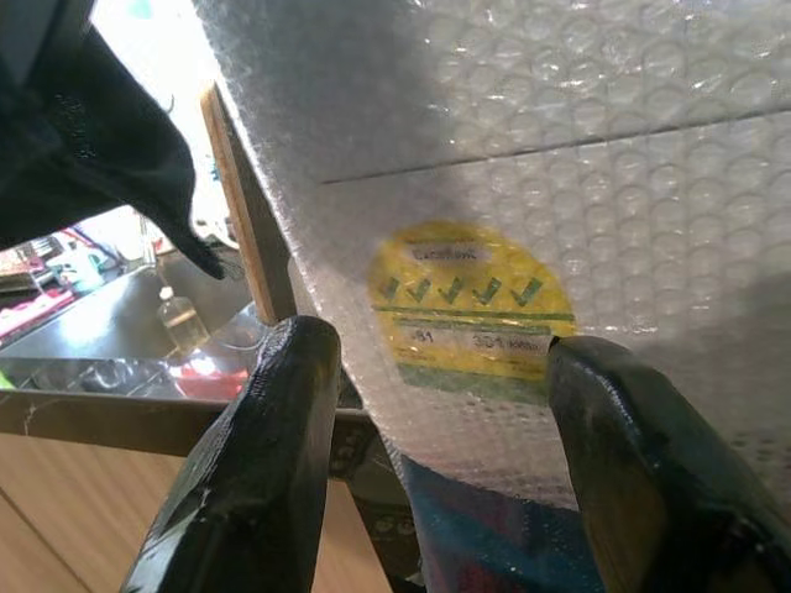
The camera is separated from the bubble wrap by 128 millimeters.
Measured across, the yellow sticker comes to 79 millimeters.
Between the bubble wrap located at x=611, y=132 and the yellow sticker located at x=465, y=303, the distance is 75 millimeters.
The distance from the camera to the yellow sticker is 180 millimeters.
